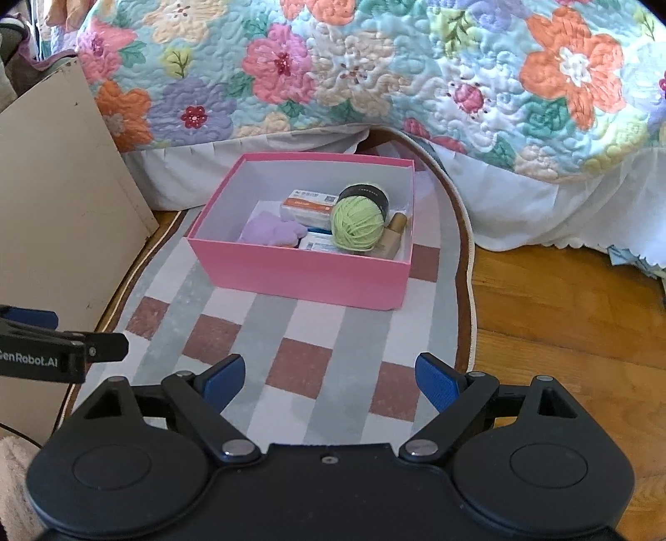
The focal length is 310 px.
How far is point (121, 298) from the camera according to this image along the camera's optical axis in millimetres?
451

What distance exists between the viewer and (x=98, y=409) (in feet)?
0.21

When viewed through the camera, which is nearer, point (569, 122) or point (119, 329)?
point (569, 122)

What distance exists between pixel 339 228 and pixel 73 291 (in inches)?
16.76

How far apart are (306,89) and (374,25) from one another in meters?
0.17

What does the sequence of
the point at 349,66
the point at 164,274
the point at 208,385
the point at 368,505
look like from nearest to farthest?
the point at 368,505 < the point at 208,385 < the point at 349,66 < the point at 164,274

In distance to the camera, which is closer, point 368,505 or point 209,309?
point 368,505

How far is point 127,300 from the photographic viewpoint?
1.465 ft

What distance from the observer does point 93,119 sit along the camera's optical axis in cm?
32.0

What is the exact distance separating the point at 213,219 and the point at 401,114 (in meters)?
0.31

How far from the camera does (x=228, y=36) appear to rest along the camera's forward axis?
1.216 ft

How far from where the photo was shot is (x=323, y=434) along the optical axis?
0.33m

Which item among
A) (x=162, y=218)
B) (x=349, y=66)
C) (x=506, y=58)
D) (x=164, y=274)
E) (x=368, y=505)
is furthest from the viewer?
(x=162, y=218)

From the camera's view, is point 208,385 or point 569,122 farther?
point 569,122

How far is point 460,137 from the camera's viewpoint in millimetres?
353

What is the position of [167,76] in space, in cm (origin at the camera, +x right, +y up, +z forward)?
(-26.7, 34.6, 37.0)

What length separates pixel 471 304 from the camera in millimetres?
407

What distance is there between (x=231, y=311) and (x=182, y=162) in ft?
1.01

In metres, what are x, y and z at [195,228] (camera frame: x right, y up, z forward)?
(-0.177, 0.077, 0.377)

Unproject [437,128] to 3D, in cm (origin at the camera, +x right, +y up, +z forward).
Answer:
(14.5, 21.4, 36.3)

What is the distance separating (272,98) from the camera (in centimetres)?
45.3

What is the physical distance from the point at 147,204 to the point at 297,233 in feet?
1.03

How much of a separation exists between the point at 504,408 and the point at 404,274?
0.26 meters
